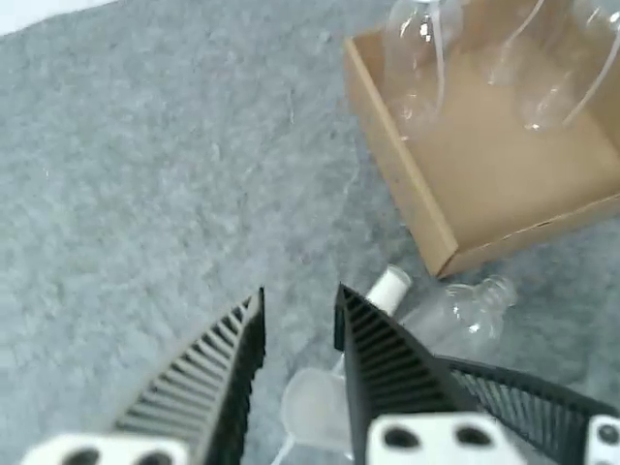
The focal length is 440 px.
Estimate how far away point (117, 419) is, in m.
0.08
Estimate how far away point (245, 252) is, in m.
0.30
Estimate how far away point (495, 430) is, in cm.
7.5
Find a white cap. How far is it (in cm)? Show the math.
Pixel: (389, 285)
Edges: (378, 279), (402, 297)
Size in pixels = √((402 - 378)² + (297 - 279)²) = 30 px
Actual size ≈ 1.8 cm
Depth = focal length × actual size / size in pixels = 440 × 1.8 / 30 = 26.4 cm
